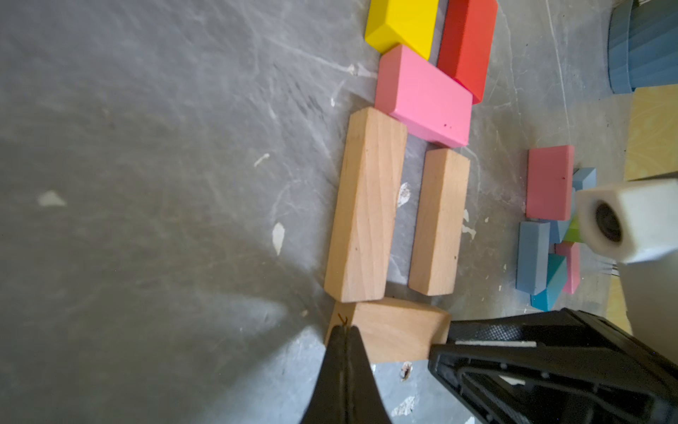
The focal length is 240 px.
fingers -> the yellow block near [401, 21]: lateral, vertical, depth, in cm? 2.6 to the right, then 10.8 up, then 6.2 forward
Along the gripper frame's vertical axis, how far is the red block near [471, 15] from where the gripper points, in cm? 11.7 up
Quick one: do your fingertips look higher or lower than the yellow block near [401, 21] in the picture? lower
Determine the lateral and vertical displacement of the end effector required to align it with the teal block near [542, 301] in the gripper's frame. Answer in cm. 20.1 to the right, then 9.9 down
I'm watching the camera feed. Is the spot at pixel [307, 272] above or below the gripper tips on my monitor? above
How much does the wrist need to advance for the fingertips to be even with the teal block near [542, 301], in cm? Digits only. 10.7
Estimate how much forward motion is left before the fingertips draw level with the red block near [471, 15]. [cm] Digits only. 10.1
